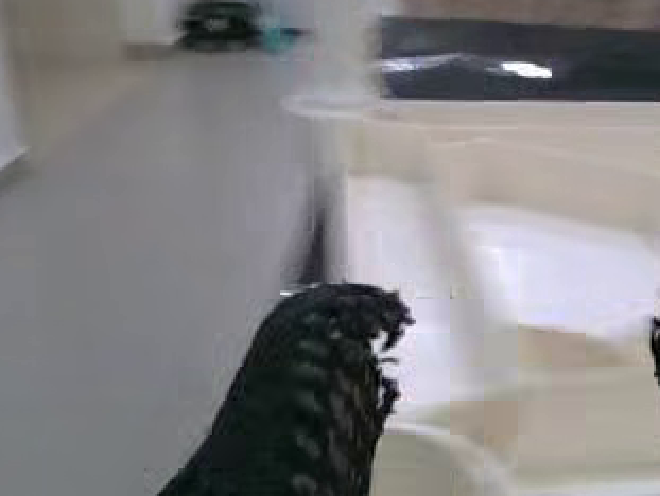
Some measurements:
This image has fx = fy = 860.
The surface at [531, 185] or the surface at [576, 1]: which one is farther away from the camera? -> The surface at [576, 1] is the more distant one.
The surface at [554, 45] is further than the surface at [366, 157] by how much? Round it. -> 40 cm behind.
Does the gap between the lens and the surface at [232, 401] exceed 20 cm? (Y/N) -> N
